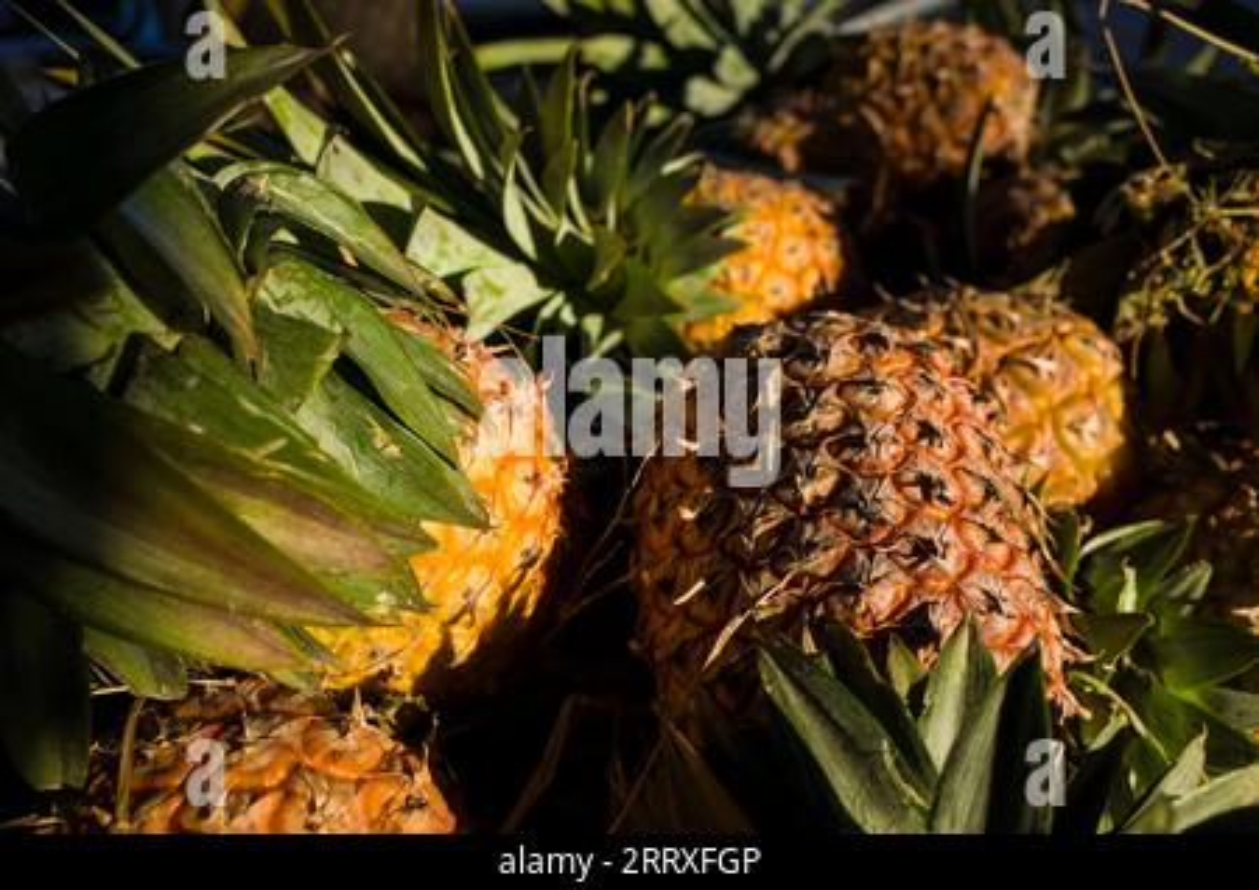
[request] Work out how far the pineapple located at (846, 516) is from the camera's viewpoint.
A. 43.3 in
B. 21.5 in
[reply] B.
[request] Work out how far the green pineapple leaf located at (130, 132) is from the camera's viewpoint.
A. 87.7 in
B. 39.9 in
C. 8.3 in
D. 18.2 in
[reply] D.
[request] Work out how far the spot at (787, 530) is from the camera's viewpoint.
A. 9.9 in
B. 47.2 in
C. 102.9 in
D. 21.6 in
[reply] D.
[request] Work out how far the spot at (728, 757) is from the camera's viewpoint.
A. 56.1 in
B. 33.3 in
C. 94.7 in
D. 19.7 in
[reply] D.
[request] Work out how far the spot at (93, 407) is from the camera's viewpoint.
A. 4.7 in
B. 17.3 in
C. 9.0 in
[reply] B.
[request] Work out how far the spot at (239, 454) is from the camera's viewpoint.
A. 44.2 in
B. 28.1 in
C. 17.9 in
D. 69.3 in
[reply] C.
